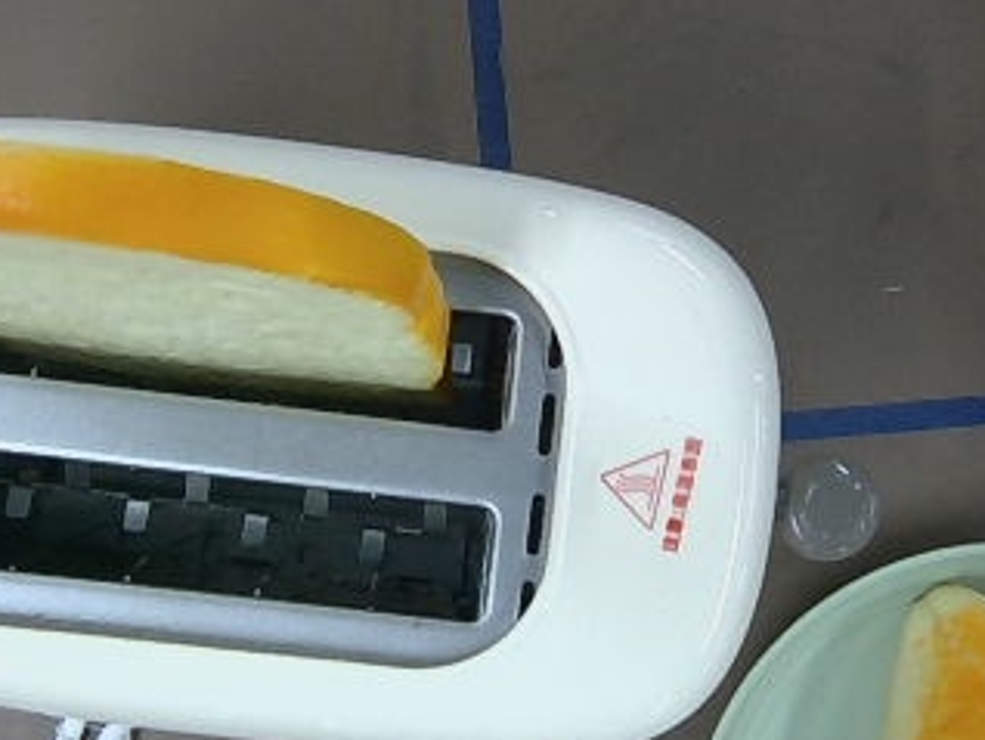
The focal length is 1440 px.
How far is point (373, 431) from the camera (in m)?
0.31
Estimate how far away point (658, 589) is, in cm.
31.1
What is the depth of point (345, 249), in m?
0.24
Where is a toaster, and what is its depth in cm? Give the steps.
Pixel: (509, 561)
Edges: (231, 734), (299, 143)
Apparent size = √((299 - 231)² + (734 - 143)²) = 595 px
Real size ≈ 12.9 cm
Distance = focal length · real size / apparent size = 1440 · 12.9 / 595 = 31.2 cm
